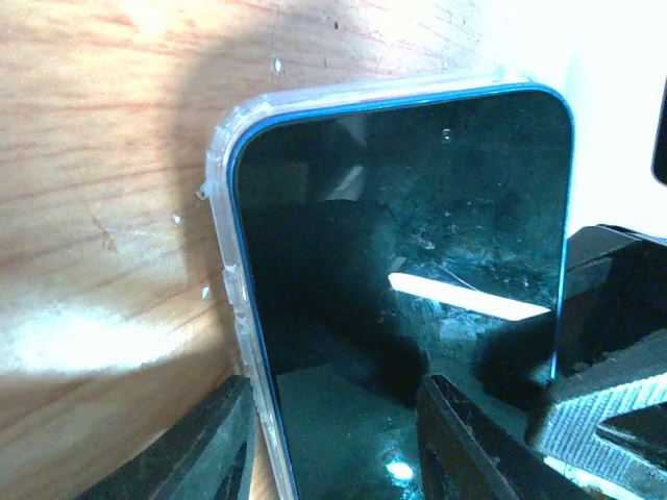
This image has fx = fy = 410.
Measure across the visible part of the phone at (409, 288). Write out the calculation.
Physical span ≈ 7.8 cm
Endpoints: (232, 305), (562, 274)
Span in the image = √((562 − 232)² + (305 − 274)²) = 331 px
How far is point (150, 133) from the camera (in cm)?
6.8
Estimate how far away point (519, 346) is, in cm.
10.3
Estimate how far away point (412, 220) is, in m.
0.09
